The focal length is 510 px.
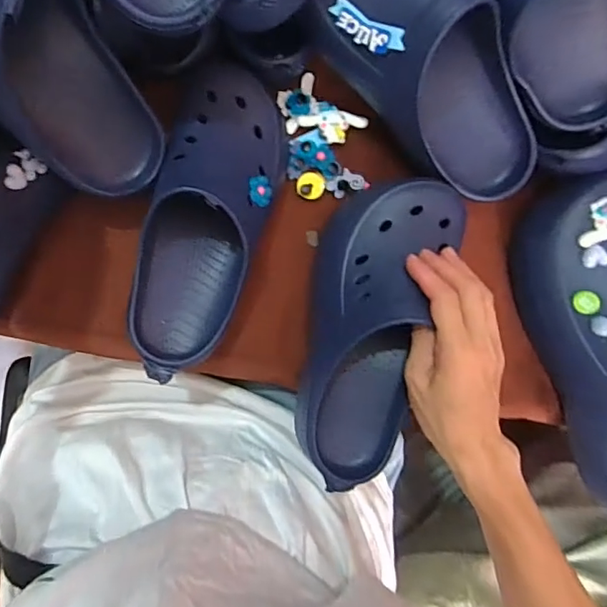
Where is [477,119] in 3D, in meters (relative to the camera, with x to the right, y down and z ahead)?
(0.145, -0.161, 0.449)

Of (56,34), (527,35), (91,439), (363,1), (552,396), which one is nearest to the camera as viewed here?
(56,34)

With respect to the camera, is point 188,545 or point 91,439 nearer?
point 188,545

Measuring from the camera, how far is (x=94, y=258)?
1.422 ft

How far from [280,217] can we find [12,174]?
0.765 feet

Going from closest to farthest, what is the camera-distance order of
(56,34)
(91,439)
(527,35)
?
(56,34), (527,35), (91,439)

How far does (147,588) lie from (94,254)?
27.2 centimetres

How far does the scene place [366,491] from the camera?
56.6 centimetres

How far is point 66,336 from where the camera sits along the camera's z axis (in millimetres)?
426

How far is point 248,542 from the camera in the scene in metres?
0.394

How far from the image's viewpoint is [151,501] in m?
0.428

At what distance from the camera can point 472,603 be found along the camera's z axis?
25.94 inches

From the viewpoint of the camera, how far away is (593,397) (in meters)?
0.486

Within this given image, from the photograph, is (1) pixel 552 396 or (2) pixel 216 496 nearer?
(2) pixel 216 496

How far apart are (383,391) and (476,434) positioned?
0.086m

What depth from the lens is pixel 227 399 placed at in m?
0.534

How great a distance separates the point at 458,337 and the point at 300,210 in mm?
182

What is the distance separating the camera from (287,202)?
47.1 cm

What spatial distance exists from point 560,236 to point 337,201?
0.196 meters

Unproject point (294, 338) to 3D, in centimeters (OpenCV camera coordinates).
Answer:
(-1.2, 3.0, 47.5)

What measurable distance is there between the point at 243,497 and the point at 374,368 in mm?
159

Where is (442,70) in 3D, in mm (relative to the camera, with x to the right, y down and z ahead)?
(108, -187, 407)

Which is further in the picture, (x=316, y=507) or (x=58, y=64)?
(x=316, y=507)
